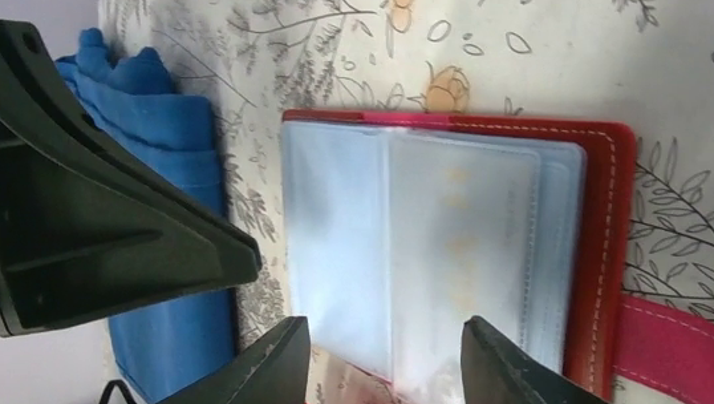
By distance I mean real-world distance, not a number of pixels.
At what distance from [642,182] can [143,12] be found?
0.363m

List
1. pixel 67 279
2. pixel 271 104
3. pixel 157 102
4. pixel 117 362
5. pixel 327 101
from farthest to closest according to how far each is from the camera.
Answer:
pixel 117 362 > pixel 157 102 > pixel 271 104 > pixel 327 101 > pixel 67 279

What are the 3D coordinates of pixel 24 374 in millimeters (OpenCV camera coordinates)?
(-403, 209, 696)

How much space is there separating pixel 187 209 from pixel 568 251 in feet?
0.422

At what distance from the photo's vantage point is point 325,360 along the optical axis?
0.266 m

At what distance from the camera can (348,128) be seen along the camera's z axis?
0.678 ft

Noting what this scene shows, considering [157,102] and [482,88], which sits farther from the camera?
[157,102]

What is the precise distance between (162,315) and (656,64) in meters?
0.322

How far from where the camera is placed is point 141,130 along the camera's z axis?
12.89 inches

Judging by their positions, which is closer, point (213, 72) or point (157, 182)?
point (157, 182)

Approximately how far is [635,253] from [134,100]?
0.906ft

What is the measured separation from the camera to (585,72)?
13.9 cm

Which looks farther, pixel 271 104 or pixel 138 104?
pixel 138 104

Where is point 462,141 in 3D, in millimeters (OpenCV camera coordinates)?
(30, -17, 163)

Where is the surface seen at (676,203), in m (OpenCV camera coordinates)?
(0.071, 0.000, 0.124)

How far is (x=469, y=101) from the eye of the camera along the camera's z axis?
17.1 cm

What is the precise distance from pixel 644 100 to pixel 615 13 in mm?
21

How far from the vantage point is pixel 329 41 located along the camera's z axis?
8.89 inches

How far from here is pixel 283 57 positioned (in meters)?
0.257

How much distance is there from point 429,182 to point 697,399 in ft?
0.303

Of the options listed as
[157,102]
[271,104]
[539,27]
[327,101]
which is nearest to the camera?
[539,27]

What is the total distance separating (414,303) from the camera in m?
0.191

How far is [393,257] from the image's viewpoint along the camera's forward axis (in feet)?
0.645
